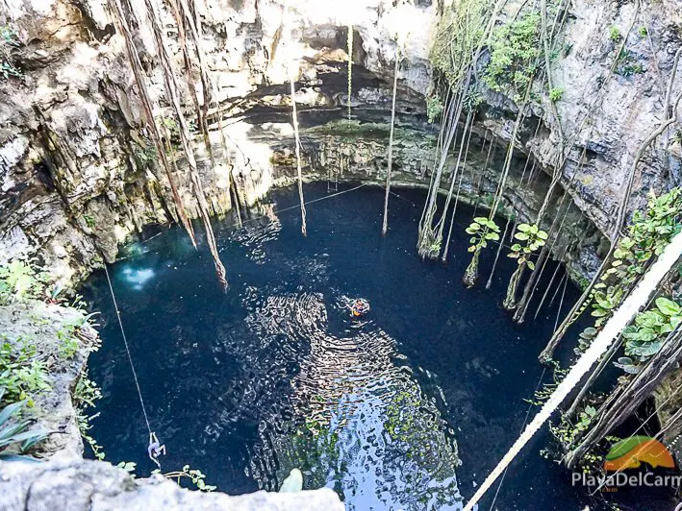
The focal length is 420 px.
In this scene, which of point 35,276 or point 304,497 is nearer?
point 304,497

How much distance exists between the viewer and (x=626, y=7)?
564 centimetres

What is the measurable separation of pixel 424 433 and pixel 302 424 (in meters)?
1.67

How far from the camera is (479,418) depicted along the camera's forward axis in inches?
233

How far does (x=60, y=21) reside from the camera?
6612 mm

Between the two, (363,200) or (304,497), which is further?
(363,200)

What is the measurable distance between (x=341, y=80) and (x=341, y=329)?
605 cm

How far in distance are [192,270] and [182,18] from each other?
14.2ft

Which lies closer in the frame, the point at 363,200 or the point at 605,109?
the point at 605,109

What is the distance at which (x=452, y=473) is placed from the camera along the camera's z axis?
5345 mm

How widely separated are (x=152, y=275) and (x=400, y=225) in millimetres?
5169

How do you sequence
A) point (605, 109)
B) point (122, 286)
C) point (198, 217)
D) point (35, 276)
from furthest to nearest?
point (198, 217) > point (122, 286) > point (605, 109) > point (35, 276)

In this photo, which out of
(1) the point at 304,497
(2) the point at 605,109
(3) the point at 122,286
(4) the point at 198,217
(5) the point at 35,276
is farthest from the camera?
(4) the point at 198,217

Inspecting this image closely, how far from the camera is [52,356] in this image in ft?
9.68

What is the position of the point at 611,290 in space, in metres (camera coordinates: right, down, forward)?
(3.40, 0.44, 5.30)

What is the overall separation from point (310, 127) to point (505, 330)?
22.1 feet

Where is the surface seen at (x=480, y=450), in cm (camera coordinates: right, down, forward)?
(184, 257, 556)

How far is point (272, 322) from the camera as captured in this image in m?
7.16

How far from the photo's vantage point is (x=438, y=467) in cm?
539

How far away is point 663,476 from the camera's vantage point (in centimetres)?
497

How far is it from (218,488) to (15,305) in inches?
131

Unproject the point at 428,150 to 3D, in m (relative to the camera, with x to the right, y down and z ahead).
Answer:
(2.11, -2.53, 10.17)

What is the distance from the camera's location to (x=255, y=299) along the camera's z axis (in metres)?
7.57
